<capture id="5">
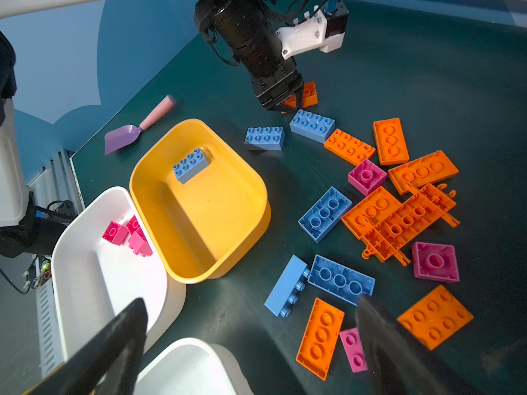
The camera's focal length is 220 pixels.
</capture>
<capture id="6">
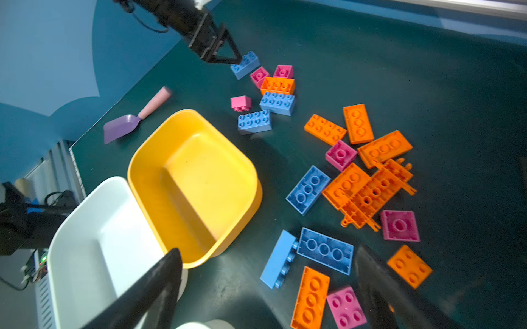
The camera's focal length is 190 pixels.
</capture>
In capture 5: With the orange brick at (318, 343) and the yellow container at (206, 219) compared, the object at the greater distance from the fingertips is the yellow container.
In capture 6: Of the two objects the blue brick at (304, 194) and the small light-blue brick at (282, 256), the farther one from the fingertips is the blue brick.
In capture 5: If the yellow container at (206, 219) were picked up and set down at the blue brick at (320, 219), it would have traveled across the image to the right.
